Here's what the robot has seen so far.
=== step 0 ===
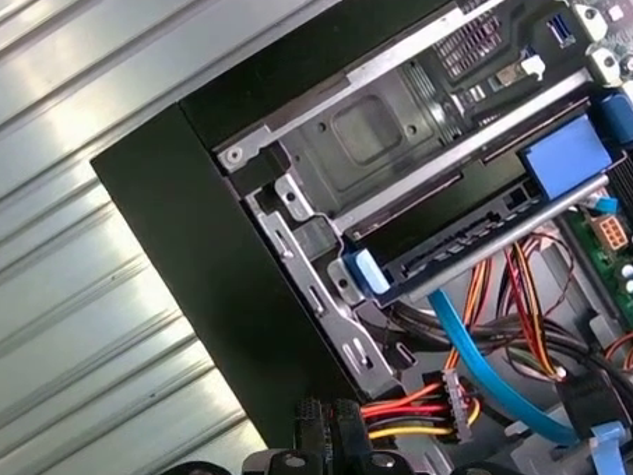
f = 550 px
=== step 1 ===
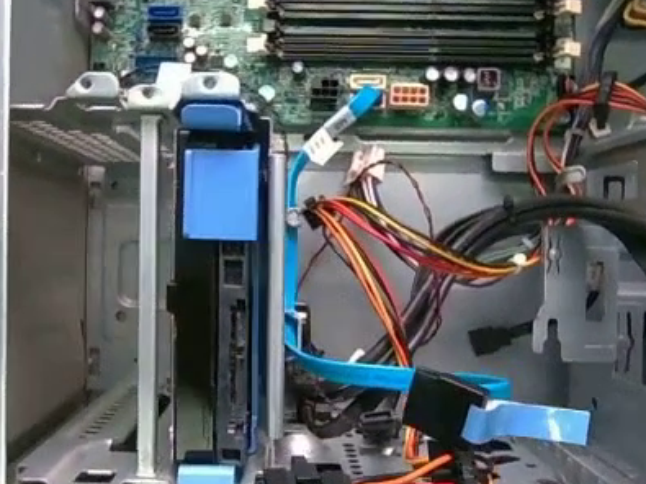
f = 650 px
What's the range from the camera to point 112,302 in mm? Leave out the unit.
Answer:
337
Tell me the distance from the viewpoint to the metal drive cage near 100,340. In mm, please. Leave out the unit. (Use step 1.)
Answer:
336
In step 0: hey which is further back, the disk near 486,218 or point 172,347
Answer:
point 172,347
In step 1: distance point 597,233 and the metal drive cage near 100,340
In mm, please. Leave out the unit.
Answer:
249
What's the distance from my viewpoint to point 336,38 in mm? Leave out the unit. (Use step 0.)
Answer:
177
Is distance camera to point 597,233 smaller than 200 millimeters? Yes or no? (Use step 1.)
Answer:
No
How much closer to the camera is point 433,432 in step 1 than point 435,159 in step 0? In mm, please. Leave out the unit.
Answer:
57
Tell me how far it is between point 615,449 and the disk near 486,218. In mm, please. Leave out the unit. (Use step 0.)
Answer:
83
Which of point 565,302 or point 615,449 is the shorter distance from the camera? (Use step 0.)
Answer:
point 615,449
